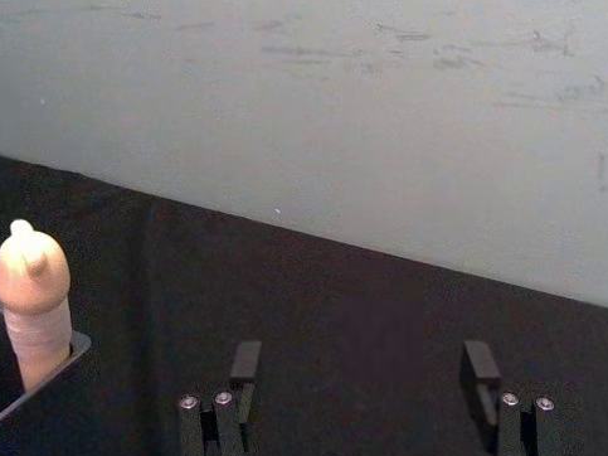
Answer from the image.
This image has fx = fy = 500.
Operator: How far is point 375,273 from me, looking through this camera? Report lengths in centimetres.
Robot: 39.0
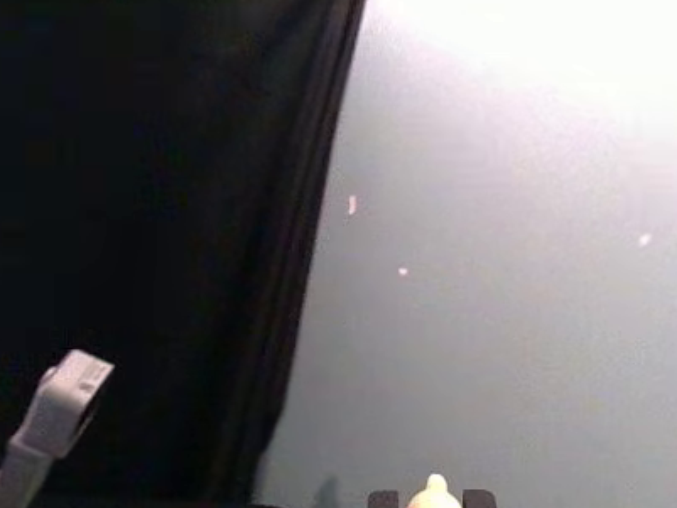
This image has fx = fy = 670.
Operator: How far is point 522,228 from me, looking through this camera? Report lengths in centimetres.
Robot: 64.8
